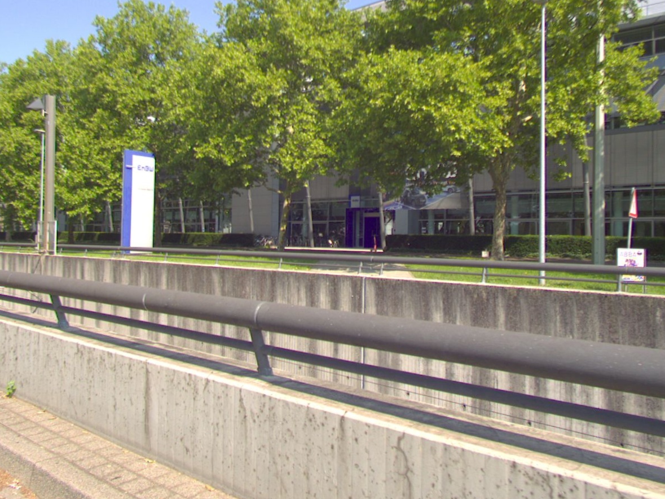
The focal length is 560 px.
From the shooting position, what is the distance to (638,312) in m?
8.77

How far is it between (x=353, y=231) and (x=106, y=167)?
82.7 feet

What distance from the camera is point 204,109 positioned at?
2920 cm

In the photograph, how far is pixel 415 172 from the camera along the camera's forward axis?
87.8ft

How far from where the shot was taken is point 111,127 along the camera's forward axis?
3642 centimetres

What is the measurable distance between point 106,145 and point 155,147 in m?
5.66

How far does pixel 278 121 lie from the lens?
96.3 ft

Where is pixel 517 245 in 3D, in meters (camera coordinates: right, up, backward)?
(10.45, 0.24, -32.58)

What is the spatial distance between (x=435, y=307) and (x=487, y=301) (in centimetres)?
104

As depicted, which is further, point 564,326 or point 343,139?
point 343,139

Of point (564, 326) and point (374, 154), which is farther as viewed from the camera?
point (374, 154)

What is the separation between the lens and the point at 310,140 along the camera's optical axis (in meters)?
26.2

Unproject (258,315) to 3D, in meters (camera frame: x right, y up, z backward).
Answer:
(-1.85, -1.57, -13.86)

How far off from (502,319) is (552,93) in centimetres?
1356

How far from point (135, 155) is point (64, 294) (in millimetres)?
14251

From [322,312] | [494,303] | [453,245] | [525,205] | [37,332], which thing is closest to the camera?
[494,303]

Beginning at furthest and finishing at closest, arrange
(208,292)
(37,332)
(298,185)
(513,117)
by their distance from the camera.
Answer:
(298,185)
(513,117)
(37,332)
(208,292)

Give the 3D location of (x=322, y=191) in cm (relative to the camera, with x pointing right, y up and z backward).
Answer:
(-104, 578, -5778)

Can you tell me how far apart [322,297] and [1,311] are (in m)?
17.9

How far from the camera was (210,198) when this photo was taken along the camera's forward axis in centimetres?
3316

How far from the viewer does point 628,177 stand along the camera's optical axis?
132 ft

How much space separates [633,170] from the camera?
4017 centimetres

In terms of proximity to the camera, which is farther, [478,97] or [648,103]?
[648,103]
